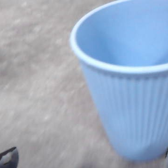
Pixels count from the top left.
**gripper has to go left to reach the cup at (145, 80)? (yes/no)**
no

